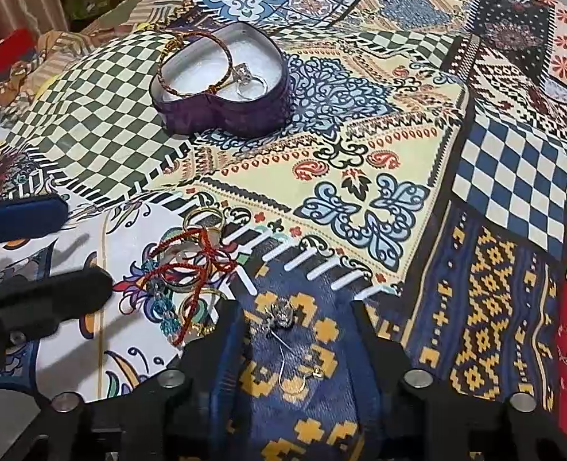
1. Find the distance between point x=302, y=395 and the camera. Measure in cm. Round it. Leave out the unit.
11
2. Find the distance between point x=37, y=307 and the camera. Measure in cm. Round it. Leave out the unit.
9
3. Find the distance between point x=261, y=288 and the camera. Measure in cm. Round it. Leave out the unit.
14
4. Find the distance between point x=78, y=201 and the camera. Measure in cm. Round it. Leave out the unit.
21
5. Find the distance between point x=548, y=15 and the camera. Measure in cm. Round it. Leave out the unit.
40
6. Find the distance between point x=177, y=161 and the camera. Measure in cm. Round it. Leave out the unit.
23
